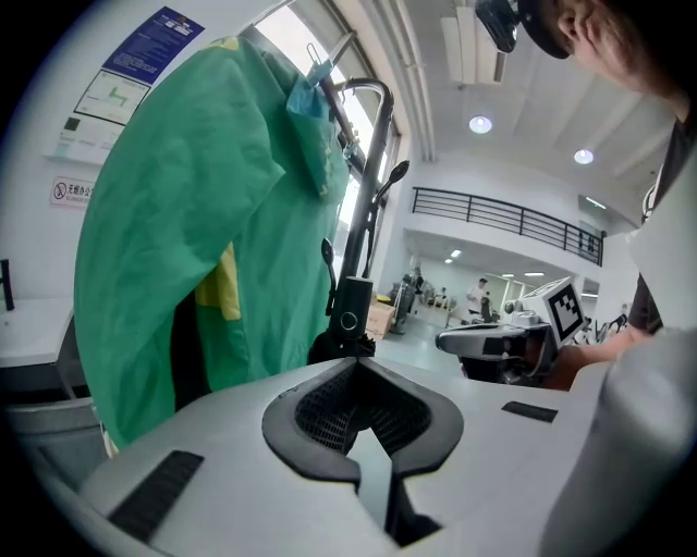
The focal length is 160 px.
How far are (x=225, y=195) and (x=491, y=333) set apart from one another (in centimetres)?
28.7

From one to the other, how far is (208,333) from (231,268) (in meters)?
0.08

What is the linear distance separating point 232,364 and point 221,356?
0.02 metres

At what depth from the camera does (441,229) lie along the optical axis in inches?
154.68

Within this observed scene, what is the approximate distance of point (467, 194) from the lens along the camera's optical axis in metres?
3.57

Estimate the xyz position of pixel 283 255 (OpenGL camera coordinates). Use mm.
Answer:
(-117, 40, -270)

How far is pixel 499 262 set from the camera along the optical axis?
387.3cm

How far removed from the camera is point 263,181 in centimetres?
13.2

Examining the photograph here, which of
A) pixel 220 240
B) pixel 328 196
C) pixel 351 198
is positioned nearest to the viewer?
pixel 220 240

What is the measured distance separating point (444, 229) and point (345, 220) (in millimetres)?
2989

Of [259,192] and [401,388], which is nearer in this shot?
[401,388]

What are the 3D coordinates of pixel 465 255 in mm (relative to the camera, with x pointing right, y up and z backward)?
(3440, 699, -4374)

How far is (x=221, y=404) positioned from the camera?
49mm

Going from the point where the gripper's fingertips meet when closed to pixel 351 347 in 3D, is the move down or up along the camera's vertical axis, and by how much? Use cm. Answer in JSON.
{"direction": "down", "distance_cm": 4.6}

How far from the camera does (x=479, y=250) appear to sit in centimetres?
381.2

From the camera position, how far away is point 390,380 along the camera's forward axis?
0.247 ft

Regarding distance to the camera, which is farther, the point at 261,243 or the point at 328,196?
the point at 328,196

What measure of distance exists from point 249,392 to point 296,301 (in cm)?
26.2

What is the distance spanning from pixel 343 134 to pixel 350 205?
7.072 feet

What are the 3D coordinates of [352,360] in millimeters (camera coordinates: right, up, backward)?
(0, -52, -98)

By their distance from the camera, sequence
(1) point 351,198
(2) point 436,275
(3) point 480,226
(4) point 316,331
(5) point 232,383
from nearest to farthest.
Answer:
(5) point 232,383 < (4) point 316,331 < (1) point 351,198 < (3) point 480,226 < (2) point 436,275

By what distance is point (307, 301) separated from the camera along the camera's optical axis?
0.37 m

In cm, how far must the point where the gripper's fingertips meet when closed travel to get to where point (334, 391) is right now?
3.6

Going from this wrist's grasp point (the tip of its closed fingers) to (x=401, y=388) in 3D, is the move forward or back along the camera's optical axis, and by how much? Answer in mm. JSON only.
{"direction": "back", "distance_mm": 42}

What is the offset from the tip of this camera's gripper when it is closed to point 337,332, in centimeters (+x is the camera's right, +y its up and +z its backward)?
(-2.9, -2.5, -11.9)

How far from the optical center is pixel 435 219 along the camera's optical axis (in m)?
3.99

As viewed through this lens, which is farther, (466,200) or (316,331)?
(466,200)
